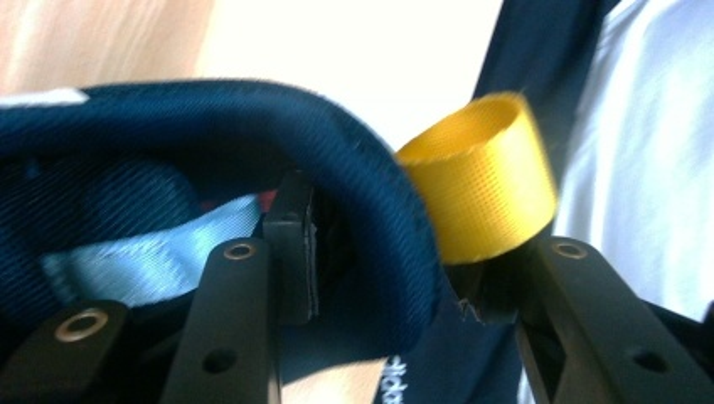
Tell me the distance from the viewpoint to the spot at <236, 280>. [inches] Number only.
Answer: 3
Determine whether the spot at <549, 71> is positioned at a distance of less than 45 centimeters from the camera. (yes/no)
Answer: Yes.
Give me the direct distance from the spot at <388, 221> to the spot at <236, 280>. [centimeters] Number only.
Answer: 3
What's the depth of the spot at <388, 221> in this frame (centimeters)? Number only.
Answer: 8
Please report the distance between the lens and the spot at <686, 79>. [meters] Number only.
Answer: 0.19
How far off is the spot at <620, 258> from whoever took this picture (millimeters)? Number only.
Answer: 202
